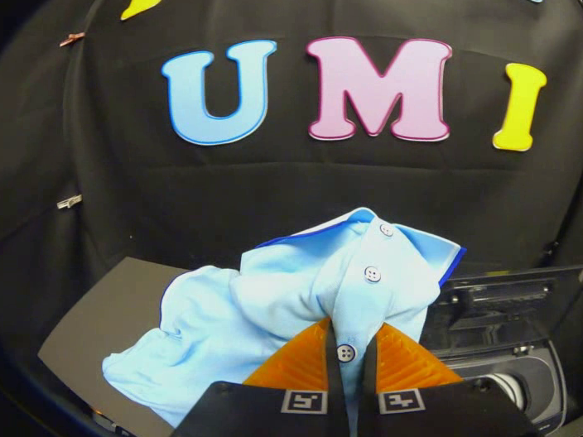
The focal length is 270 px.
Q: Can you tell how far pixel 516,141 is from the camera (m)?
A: It's about 0.542 m away.
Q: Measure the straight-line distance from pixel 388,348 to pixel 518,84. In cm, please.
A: ~82.4 cm
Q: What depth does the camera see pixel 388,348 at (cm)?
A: 9.8 cm.
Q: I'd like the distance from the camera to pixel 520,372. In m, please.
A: Close to 0.303 m.
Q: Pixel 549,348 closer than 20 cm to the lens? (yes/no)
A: No
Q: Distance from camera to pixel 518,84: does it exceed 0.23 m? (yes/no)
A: Yes
